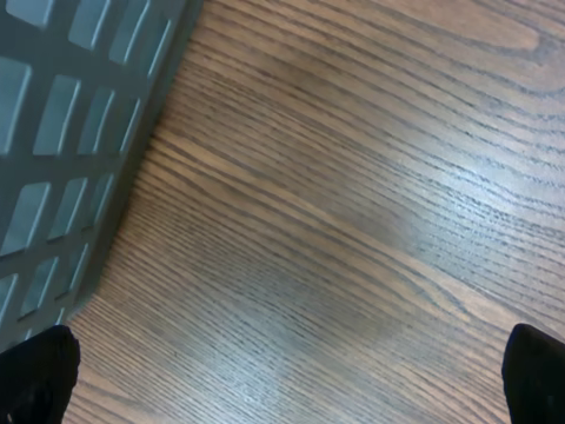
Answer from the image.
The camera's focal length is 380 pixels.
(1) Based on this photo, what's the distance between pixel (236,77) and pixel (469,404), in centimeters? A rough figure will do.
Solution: I'd say 22 cm.
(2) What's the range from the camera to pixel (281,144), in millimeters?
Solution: Somewhere near 209 mm.
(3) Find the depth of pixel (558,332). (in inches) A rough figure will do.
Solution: About 8 in from the camera.
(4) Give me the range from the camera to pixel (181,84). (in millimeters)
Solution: The camera is 215 mm from pixel (181,84).
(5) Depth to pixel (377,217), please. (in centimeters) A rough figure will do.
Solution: Roughly 20 cm.
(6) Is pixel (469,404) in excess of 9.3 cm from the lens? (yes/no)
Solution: yes
